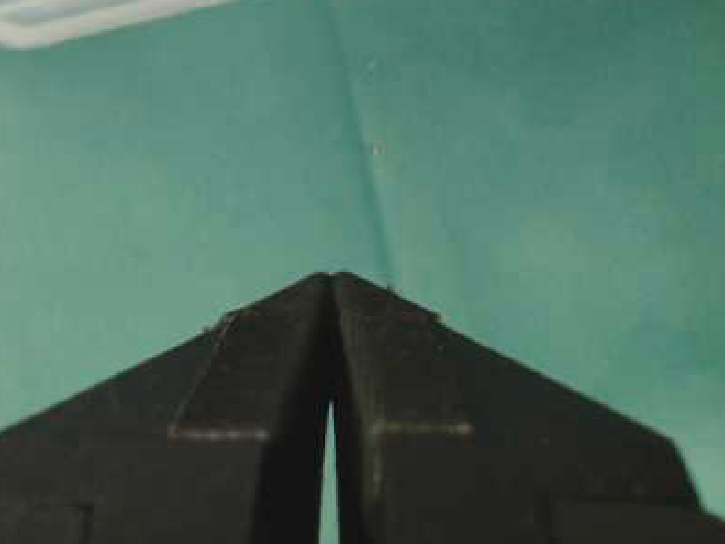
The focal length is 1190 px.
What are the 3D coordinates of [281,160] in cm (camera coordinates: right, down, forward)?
(-2.1, -2.9, 31.5)

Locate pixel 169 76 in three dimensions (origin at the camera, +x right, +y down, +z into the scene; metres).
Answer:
(-0.050, -0.051, 0.308)

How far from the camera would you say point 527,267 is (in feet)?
1.083

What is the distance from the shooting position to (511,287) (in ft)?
1.084

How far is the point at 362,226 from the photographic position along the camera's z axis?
1.054 ft

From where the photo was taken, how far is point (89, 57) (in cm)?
30.3

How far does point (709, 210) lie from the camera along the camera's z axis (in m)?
0.336

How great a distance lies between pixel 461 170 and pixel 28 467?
25.0 centimetres

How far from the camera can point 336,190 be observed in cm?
31.9

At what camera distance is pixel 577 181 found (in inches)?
12.96

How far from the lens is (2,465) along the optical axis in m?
0.082

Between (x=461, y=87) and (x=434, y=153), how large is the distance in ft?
0.063

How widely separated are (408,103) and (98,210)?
8.7cm

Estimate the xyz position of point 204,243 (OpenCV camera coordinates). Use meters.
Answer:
(-0.042, -0.008, 0.315)

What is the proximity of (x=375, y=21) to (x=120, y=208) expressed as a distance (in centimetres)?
8.3

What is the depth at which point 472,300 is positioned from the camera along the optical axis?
1.080ft

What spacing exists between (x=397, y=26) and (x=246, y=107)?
0.149 ft

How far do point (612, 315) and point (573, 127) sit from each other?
0.176ft
